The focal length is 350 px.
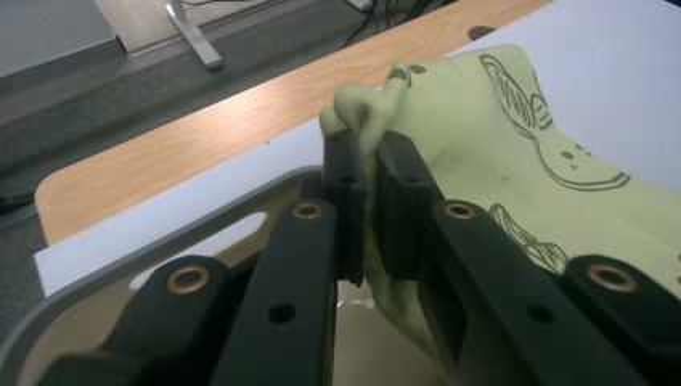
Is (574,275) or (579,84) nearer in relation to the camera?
(574,275)

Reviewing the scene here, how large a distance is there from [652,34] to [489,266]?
0.585m

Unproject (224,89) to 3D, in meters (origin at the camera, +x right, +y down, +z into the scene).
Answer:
(-0.452, -0.403, 1.349)

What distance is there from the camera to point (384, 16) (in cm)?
164.9

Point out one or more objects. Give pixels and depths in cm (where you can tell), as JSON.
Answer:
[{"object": "cloth", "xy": [482, 137]}, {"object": "grey-rimmed tray", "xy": [159, 250], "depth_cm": 17.8}]

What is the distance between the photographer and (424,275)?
8.7cm

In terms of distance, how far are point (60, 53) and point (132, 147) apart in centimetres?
139.1

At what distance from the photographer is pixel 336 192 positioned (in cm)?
8.9

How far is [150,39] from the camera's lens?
1494 millimetres

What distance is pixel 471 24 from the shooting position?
0.495 metres

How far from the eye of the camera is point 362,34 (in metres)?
1.595

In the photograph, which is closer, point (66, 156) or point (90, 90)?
point (66, 156)

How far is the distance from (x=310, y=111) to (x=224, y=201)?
0.488ft

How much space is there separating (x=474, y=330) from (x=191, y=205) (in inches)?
10.80

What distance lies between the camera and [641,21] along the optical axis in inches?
18.48

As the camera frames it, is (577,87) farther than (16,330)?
Yes

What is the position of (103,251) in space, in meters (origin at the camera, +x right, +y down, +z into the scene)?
(-0.183, 0.045, 0.267)

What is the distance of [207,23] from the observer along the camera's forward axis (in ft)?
5.183
